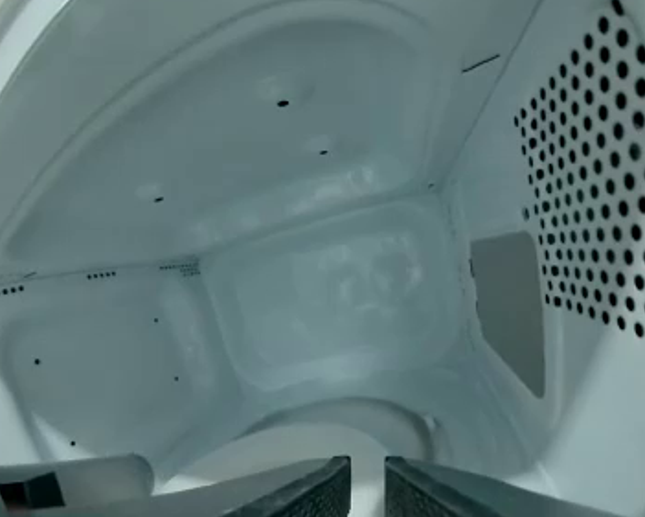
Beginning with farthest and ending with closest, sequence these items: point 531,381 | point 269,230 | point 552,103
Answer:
point 269,230 → point 531,381 → point 552,103

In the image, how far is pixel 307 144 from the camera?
170 millimetres

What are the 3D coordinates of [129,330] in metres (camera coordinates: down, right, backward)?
(0.060, -0.185, -0.239)

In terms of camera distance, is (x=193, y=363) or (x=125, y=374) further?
(x=193, y=363)

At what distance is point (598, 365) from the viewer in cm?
4.6

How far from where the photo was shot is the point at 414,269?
0.873 feet

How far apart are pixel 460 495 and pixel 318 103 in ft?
0.534

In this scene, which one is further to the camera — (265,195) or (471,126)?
(265,195)

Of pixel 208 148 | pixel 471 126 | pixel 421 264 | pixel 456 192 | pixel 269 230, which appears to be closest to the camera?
pixel 471 126

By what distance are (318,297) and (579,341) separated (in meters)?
0.257

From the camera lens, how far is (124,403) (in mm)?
204

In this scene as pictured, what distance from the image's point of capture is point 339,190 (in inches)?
9.42

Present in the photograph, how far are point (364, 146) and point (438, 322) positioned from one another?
0.597ft

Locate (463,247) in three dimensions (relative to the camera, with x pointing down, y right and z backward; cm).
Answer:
(-1.1, 10.6, -19.5)

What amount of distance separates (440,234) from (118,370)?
12.67 inches

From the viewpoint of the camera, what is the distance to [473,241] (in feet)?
0.546

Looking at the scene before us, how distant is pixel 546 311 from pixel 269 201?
0.218 metres

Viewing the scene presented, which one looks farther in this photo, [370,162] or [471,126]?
[370,162]

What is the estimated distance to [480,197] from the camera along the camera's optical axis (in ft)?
0.445

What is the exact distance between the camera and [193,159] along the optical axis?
154mm

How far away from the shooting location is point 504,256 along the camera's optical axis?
0.370 feet

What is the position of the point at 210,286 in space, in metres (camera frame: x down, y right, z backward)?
(0.030, -0.135, -0.330)

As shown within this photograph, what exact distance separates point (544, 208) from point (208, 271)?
33.0 cm
